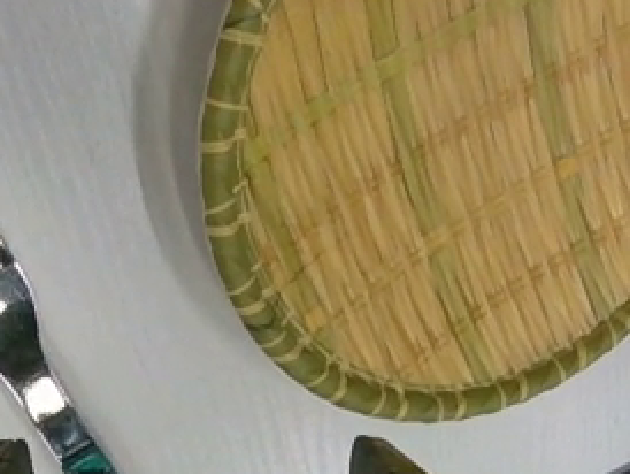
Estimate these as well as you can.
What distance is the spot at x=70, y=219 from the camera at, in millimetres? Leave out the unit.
220

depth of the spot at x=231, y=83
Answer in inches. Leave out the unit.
8.1

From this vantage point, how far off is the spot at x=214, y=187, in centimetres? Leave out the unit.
21.2

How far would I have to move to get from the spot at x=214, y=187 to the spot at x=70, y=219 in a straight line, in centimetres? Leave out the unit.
3.9

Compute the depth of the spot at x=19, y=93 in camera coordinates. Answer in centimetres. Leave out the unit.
20.4

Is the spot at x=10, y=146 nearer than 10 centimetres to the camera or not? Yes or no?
No.

